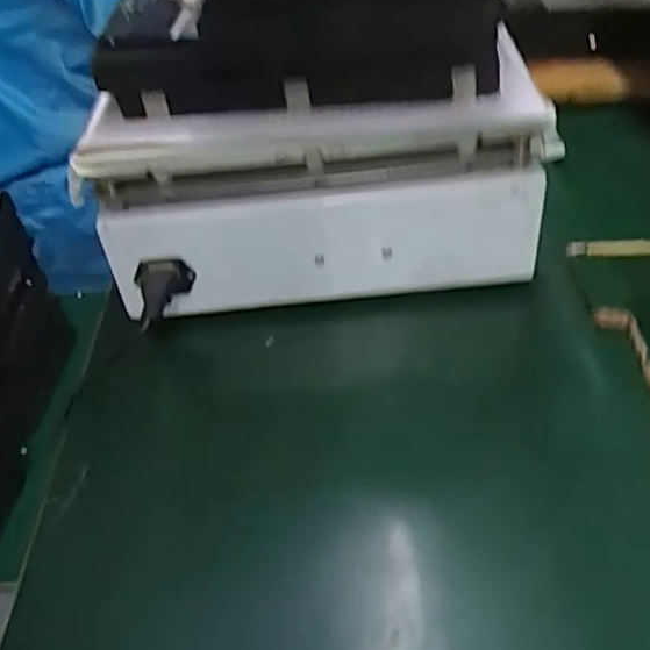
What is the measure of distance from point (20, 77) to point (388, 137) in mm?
651

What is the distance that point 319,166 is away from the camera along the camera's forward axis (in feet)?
1.466

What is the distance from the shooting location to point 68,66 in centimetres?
88.4

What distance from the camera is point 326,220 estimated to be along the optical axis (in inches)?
18.70

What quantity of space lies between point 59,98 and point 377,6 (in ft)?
2.121

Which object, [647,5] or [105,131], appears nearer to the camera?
[105,131]

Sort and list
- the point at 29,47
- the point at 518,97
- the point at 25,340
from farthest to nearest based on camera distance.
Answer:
the point at 29,47 > the point at 25,340 > the point at 518,97

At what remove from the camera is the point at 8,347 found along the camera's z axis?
2.279ft

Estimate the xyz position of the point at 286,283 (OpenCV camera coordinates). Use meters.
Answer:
(-0.028, -0.031, 0.510)

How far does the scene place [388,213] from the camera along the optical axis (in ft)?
1.559

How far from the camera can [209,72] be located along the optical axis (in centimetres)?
43.0

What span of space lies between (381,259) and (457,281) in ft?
0.199

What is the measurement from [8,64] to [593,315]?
0.765 meters

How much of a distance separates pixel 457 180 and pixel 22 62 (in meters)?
0.662

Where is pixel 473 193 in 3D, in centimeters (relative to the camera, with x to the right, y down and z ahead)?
(9.9, -8.8, 46.5)

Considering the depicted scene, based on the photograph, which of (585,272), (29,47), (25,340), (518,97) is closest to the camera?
(518,97)

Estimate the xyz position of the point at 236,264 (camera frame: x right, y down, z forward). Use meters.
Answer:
(-0.063, -0.043, 0.495)

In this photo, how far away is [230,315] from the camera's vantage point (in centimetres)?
52.5

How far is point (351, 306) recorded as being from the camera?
1.719ft

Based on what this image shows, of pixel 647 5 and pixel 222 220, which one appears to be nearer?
pixel 222 220

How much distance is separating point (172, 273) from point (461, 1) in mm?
257

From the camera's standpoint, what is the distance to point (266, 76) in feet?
1.421

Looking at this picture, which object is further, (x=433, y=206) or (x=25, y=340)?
(x=25, y=340)
